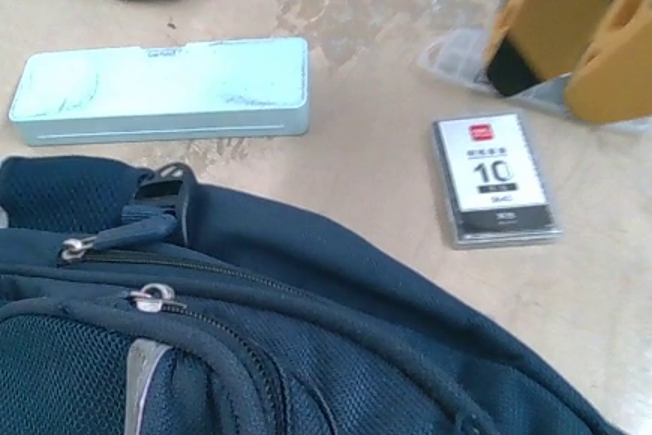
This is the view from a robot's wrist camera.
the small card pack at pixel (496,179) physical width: 54 mm
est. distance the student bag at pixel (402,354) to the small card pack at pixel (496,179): 238 mm
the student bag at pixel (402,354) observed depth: 124 mm
